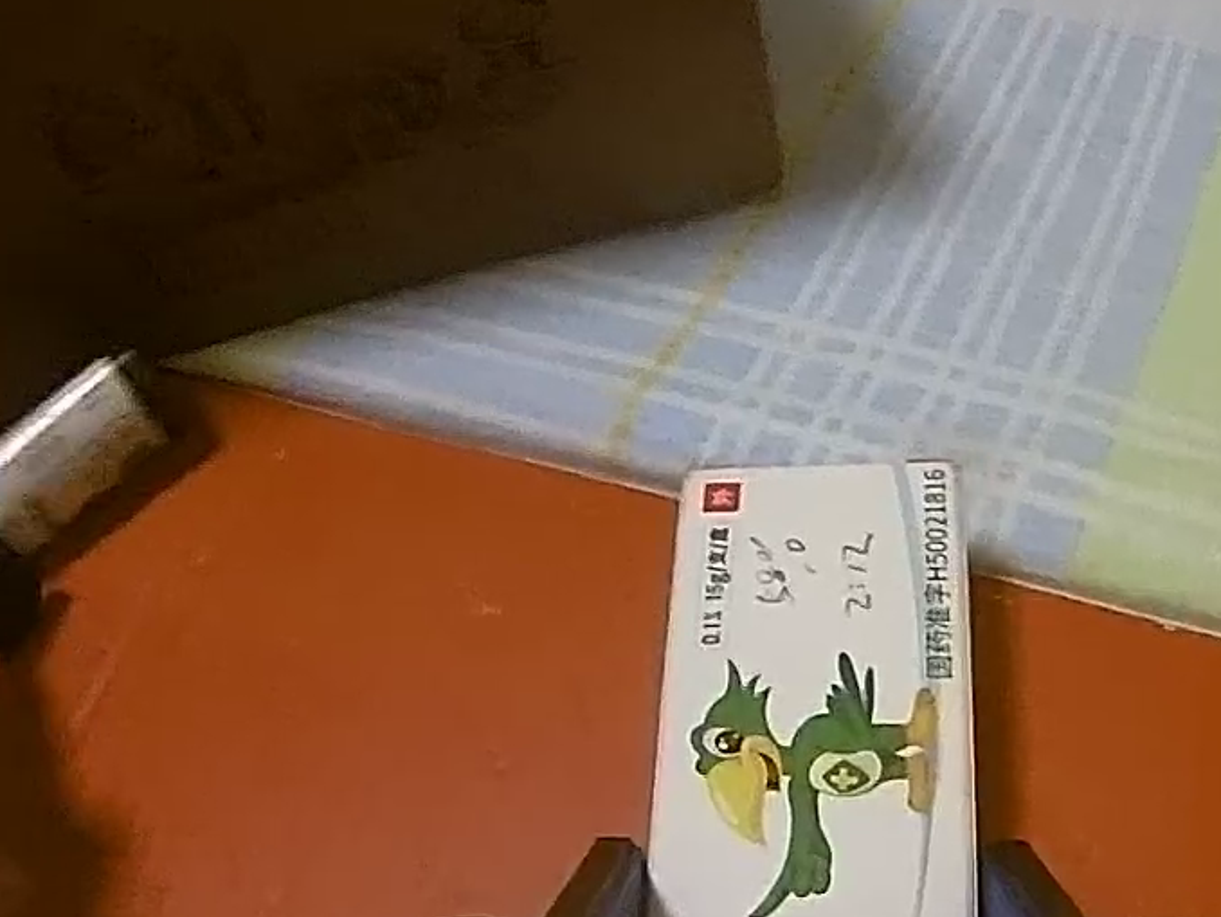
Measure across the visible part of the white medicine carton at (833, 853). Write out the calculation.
Physical size ~ 3.3 cm
Edge pixels: (651, 853), (973, 853)
Apparent size = 973 - 651 = 322 px
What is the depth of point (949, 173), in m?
0.249
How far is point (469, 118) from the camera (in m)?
0.216
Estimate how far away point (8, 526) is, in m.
0.216
